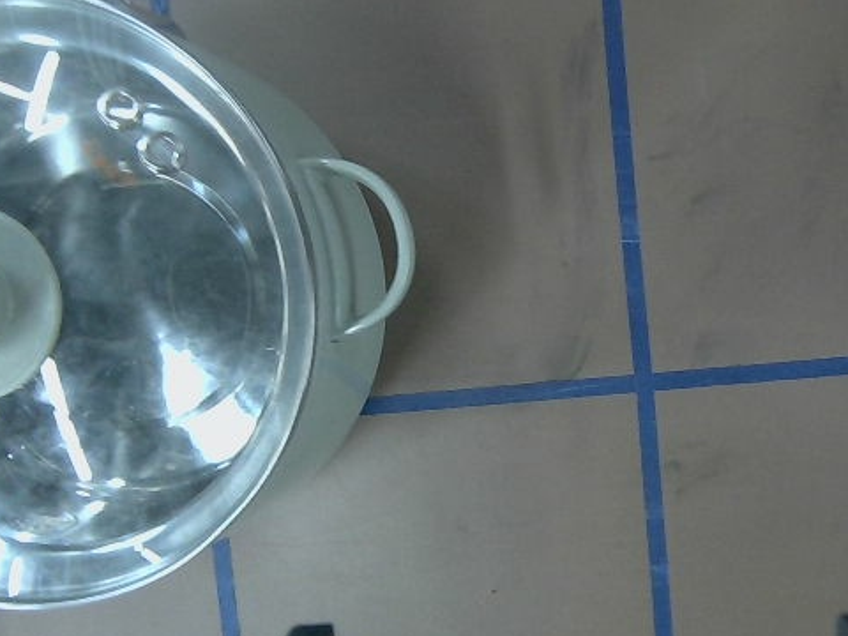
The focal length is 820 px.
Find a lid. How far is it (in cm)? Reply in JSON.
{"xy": [128, 317], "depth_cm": 34.7}
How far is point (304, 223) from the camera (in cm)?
32.0
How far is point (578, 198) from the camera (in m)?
0.432
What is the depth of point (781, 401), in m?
0.436
